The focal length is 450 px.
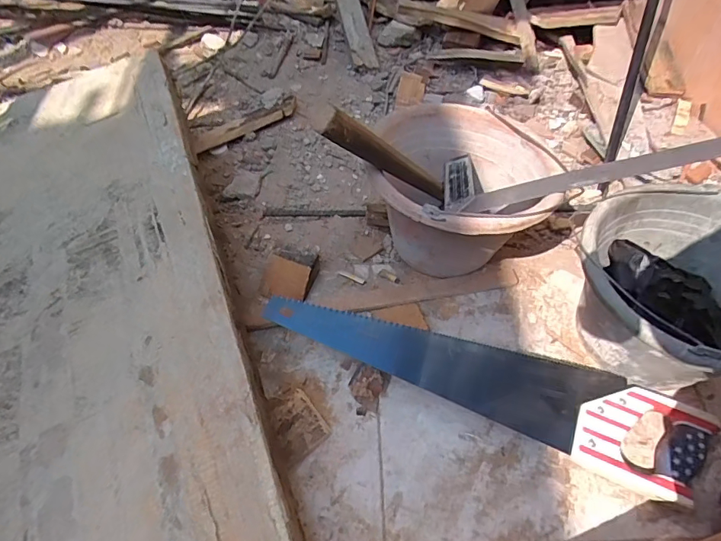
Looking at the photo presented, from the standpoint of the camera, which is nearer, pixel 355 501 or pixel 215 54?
pixel 355 501

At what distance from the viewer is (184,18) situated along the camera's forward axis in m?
1.17

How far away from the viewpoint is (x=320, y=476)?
0.51 m

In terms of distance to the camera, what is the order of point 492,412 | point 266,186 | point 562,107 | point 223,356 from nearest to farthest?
1. point 223,356
2. point 492,412
3. point 266,186
4. point 562,107

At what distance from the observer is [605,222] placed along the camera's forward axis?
52.7cm

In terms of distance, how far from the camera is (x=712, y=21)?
2.699 ft

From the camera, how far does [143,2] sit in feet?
3.69

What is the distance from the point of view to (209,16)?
1.15 meters

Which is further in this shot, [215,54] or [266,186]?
[215,54]

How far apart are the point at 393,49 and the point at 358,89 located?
17.8 centimetres

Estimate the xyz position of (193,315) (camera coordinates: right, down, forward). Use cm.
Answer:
(-18.9, 5.1, 50.4)

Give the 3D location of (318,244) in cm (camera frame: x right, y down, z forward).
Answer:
(-6.7, -4.0, 70.1)

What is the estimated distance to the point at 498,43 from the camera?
1037 mm

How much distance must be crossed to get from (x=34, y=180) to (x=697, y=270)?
0.93 metres

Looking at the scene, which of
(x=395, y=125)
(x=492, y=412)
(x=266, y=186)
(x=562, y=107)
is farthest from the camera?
(x=562, y=107)

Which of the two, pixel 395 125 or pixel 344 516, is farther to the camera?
pixel 395 125

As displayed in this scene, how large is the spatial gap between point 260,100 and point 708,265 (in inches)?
34.71

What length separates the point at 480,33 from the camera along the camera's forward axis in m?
1.02

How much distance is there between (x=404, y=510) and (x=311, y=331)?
0.747 feet

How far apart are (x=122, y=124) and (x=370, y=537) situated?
0.69 meters

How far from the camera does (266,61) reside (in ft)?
3.60

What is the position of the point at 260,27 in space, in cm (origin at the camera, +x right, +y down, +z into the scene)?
(-25.9, -62.7, 115.0)

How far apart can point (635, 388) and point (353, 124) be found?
0.45 meters
